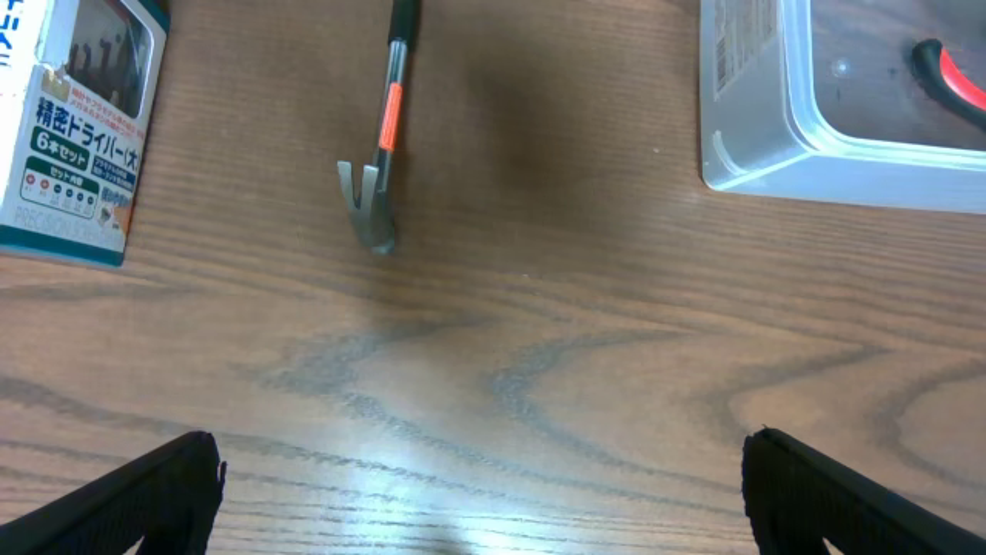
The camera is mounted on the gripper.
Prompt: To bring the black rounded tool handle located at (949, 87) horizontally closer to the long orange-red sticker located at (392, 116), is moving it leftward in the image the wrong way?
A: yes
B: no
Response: B

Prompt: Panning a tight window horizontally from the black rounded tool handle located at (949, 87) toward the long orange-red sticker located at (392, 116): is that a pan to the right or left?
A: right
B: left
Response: B

